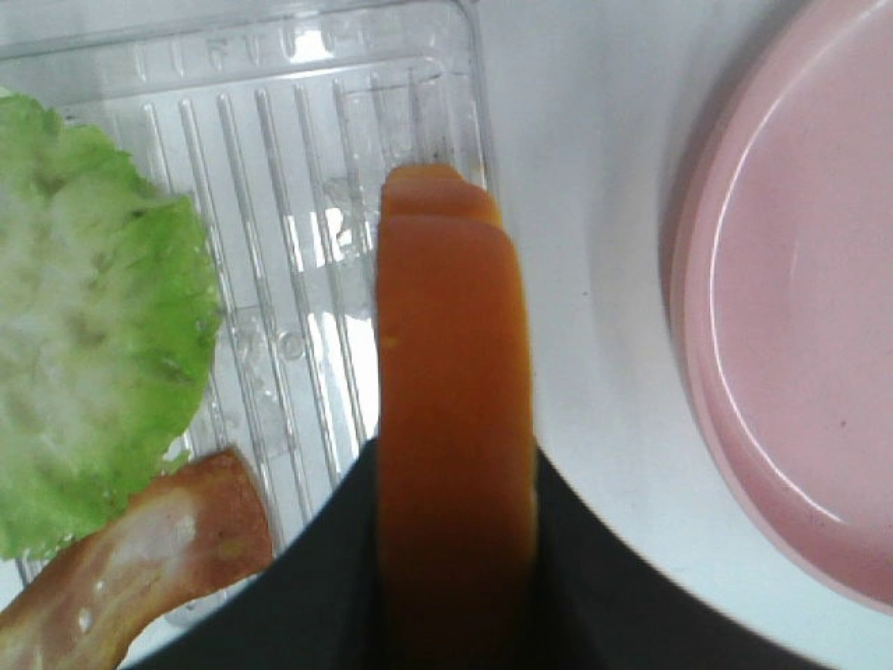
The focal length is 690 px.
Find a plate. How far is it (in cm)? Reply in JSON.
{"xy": [783, 289], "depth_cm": 20.9}
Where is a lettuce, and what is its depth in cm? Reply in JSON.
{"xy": [109, 306], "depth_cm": 18.9}
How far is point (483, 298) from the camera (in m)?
0.080
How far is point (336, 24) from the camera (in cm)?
19.8
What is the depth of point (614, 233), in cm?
21.1
